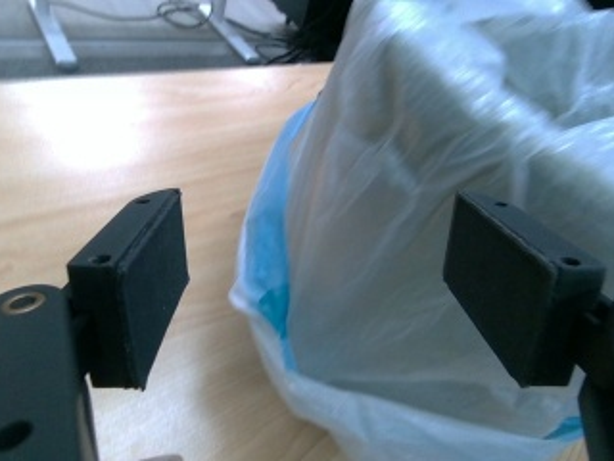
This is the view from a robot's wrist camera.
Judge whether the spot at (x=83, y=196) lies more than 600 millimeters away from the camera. no
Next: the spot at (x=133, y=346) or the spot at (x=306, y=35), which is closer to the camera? the spot at (x=133, y=346)
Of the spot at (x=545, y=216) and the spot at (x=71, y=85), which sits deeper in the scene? the spot at (x=71, y=85)
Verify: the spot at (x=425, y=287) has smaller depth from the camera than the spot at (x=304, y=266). yes
